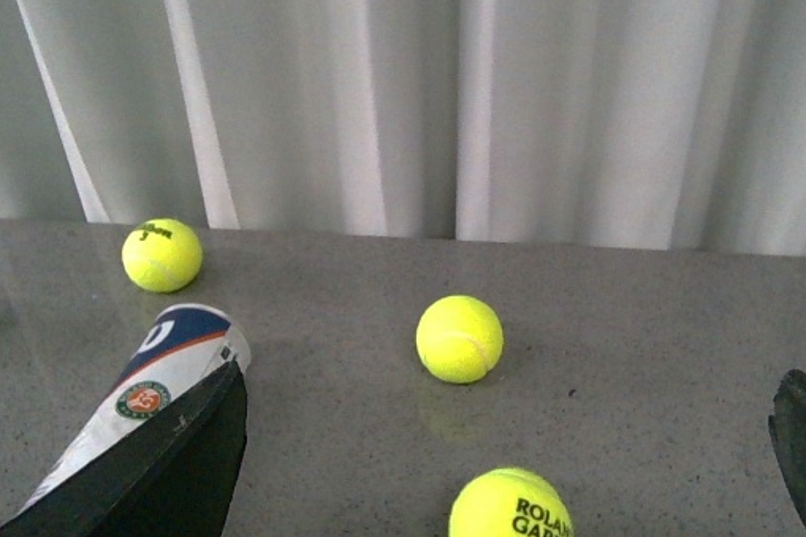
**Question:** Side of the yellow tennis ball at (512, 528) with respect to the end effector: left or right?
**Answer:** Looks like right.

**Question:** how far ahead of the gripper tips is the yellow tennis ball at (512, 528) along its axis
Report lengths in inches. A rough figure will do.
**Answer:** Something like 5 in.

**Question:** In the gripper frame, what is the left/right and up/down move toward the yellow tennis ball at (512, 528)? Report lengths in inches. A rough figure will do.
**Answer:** It's 1 in to the right and 9 in down in the gripper's frame.

